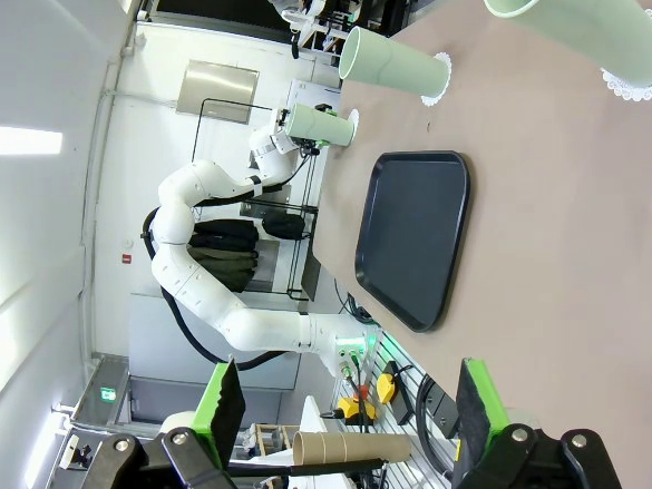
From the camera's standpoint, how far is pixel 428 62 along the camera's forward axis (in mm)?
577

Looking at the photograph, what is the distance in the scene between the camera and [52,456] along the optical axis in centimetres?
281.3

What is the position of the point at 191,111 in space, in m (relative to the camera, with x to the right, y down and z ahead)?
(-1.430, -1.410, 3.960)

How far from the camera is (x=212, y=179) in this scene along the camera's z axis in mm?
1160

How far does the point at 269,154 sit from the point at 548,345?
98.8cm

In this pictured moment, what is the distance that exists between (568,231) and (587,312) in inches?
3.20

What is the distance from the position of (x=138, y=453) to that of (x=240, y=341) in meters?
0.898

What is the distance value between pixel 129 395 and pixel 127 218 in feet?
7.118

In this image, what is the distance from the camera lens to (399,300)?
656 millimetres

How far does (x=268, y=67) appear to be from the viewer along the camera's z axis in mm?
4066

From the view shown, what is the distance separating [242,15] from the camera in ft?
12.752

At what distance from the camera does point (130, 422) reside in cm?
427.7

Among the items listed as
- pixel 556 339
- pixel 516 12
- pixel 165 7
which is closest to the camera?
pixel 516 12

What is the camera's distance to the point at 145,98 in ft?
12.438

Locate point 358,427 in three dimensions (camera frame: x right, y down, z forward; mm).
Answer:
(85, 491, 1006)

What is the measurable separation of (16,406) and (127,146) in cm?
277.8

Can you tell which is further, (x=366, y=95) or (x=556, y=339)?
(x=366, y=95)

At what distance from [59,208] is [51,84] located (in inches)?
44.35

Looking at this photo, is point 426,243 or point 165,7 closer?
point 426,243

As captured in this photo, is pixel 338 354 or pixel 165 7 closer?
pixel 338 354

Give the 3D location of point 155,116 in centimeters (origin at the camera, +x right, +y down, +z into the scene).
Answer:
(-180.4, -136.4, 386.4)

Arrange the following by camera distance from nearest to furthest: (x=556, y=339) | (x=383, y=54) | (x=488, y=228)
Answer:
(x=556, y=339), (x=488, y=228), (x=383, y=54)

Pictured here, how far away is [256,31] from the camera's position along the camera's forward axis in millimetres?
3970
